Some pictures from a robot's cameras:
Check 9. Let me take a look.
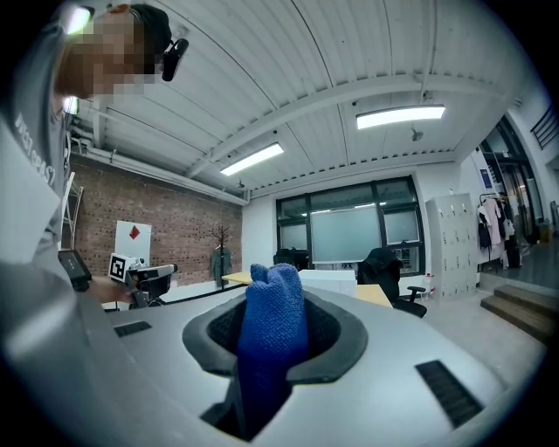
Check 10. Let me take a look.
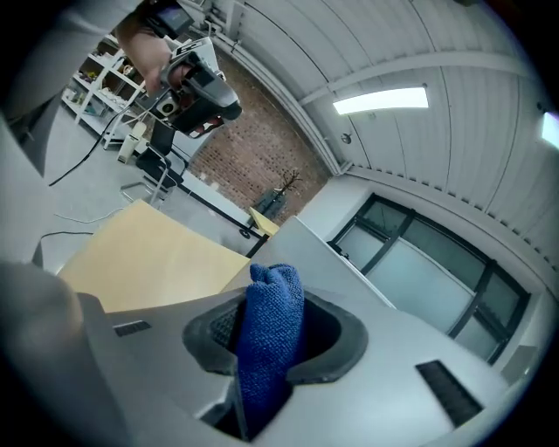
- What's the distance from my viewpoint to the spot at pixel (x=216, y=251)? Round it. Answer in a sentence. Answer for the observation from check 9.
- The camera is separated from the spot at pixel (x=216, y=251) by 3.1 m.
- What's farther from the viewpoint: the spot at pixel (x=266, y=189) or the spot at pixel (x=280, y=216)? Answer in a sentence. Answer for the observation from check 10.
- Ranking the spot at pixel (x=266, y=189) and the spot at pixel (x=280, y=216) by depth, the farther comes out as the spot at pixel (x=280, y=216).
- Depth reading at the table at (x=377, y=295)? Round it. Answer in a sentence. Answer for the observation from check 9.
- The camera sees the table at (x=377, y=295) at a depth of 0.9 m.
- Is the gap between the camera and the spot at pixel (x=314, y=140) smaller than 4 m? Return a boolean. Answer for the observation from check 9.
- True
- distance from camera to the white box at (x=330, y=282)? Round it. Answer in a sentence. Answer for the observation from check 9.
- The estimated depth of the white box at (x=330, y=282) from the camera is 0.8 m.
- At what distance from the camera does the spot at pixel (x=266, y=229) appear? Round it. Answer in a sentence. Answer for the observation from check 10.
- The spot at pixel (x=266, y=229) sits 1.4 m from the camera.
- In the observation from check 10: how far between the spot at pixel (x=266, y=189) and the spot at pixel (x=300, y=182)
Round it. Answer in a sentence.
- Going straight from the spot at pixel (x=266, y=189) to the spot at pixel (x=300, y=182) covers 0.8 m.
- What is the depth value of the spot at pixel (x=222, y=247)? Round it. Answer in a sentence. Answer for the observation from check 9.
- The spot at pixel (x=222, y=247) has a depth from the camera of 3.1 m.
